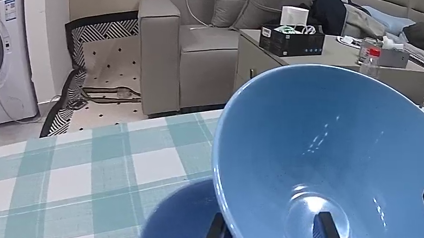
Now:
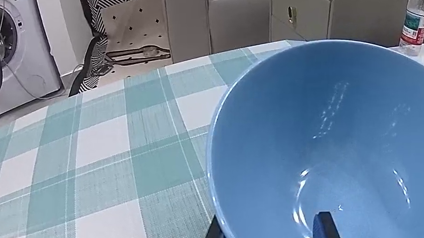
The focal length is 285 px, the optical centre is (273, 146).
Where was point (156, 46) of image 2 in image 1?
[129, 89]
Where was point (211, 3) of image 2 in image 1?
[183, 55]
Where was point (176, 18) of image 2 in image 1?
[149, 66]
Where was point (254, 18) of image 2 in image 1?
[221, 73]
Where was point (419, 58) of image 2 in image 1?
hidden
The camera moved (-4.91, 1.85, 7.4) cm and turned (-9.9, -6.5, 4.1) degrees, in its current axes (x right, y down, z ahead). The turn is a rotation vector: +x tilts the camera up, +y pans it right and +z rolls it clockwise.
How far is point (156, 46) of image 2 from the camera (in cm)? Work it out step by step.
Same point in image 1: (129, 89)
Lens distortion: too large to triangulate
Depth ≈ 149.9 cm
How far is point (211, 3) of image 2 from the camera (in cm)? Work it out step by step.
Same point in image 1: (183, 55)
Lens distortion: too large to triangulate
Depth ≈ 109.1 cm
